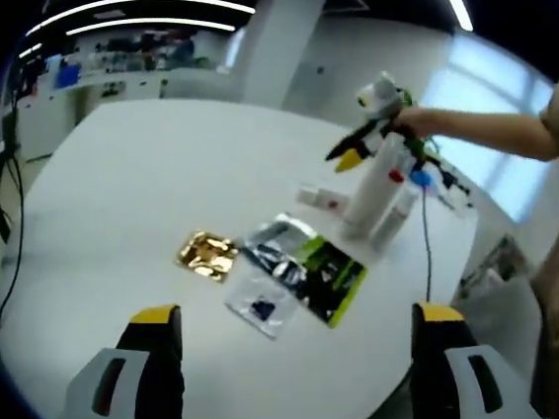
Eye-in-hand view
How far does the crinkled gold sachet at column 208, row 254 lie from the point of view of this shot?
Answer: 23.3 centimeters
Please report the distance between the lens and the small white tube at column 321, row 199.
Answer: 38.1 centimeters
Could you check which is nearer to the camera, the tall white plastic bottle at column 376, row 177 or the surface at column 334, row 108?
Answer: The tall white plastic bottle at column 376, row 177
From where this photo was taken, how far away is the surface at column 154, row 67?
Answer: 250.9 centimeters
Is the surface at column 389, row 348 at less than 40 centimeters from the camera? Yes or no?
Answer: Yes
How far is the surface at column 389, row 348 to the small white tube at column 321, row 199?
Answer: 27.5 centimeters
